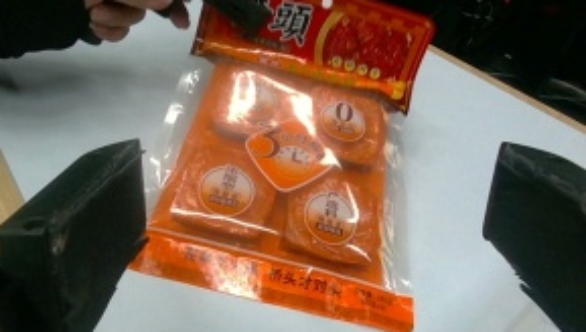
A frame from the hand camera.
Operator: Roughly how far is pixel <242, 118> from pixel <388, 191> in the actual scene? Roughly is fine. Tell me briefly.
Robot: approx 13 cm
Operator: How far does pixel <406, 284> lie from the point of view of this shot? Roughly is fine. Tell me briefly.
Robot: Somewhere near 29 cm.
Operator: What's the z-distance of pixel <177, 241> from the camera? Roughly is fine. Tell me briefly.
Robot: Close to 27 cm.
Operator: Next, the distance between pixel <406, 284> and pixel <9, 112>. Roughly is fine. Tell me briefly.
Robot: About 34 cm apart.
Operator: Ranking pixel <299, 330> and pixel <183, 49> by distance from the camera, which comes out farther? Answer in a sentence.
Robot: It's pixel <183, 49>.
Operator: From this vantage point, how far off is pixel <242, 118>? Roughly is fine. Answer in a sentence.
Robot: Pixel <242, 118> sits about 33 cm away.
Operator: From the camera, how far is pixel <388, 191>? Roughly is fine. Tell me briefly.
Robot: Roughly 35 cm.
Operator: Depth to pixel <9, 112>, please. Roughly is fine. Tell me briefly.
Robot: Around 35 cm.
